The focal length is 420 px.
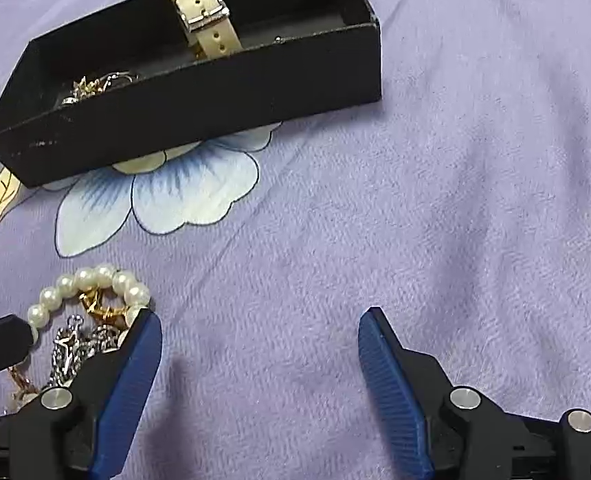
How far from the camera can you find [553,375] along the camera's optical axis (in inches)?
4.20

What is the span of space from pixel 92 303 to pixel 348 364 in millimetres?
99

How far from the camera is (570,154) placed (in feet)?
0.47

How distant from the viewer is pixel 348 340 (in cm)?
12.9

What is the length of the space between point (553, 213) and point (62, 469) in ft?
0.53

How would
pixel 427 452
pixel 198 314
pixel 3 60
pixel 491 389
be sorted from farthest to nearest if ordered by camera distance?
pixel 3 60 > pixel 198 314 > pixel 491 389 > pixel 427 452

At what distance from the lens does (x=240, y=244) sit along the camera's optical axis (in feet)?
0.51

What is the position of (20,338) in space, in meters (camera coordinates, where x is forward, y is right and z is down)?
(0.117, -0.090, 0.035)

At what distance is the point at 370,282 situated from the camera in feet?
0.45

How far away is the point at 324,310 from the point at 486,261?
0.186 feet

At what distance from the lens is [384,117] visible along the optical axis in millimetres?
176

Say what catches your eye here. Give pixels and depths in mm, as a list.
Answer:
- purple flowered cloth [500, 189]: 144 mm
- black tray [205, 106]: 173 mm
- beige-strapped watch [205, 17]: 155 mm

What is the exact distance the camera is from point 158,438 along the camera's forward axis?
0.399ft

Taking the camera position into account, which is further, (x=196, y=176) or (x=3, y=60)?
(x=3, y=60)

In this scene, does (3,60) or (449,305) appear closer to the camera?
(449,305)

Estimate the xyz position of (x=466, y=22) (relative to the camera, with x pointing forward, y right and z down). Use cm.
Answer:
(19.7, 9.8, -11.7)

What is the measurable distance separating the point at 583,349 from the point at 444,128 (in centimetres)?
10.4

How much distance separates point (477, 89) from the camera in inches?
6.79
